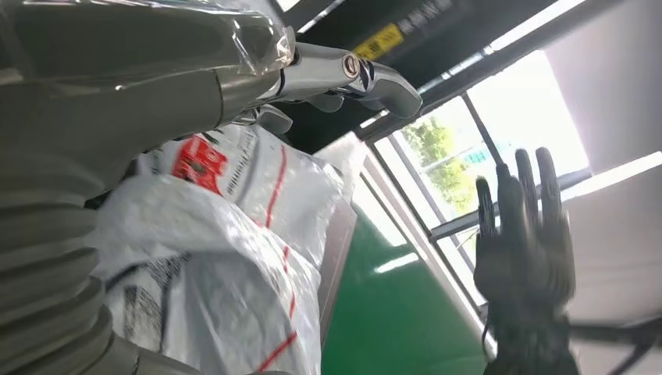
**I'd like the distance from the camera to point 422,84. Use millimeters. Reply in plain English.**
Estimated at 400 millimeters.

